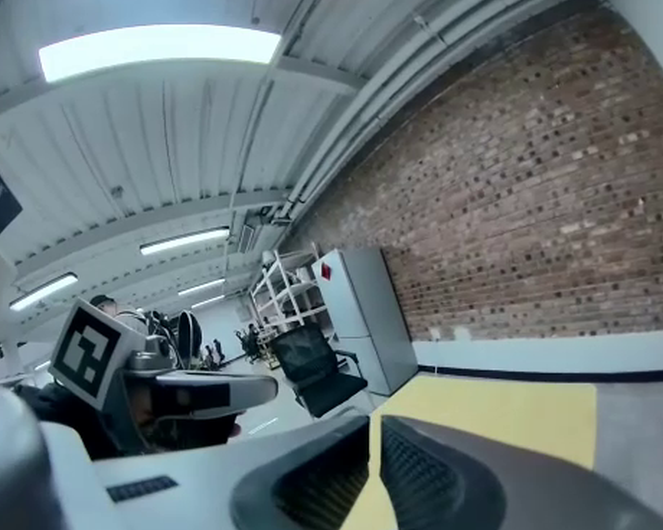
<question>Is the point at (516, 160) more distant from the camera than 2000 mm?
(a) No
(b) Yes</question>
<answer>(a) No</answer>
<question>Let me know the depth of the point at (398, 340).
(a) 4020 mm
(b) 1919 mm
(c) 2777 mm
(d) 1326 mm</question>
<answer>(b) 1919 mm</answer>
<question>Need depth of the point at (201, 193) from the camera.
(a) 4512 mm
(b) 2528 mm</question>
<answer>(b) 2528 mm</answer>
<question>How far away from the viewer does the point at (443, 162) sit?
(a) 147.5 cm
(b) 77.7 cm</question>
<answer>(a) 147.5 cm</answer>
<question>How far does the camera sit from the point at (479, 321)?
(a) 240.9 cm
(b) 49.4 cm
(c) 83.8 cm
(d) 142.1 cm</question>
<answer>(d) 142.1 cm</answer>
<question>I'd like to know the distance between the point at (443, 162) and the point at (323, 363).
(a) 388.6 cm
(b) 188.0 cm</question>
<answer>(b) 188.0 cm</answer>
